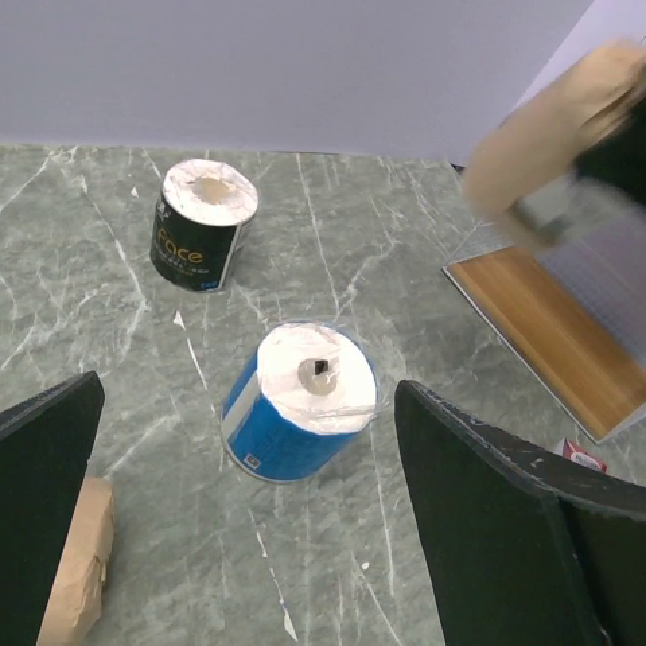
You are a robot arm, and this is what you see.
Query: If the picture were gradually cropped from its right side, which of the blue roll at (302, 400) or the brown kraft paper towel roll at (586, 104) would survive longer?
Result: the blue roll
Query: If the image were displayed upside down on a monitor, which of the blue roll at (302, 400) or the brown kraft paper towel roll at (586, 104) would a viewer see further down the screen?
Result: the brown kraft paper towel roll
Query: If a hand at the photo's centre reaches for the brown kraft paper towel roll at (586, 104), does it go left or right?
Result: right
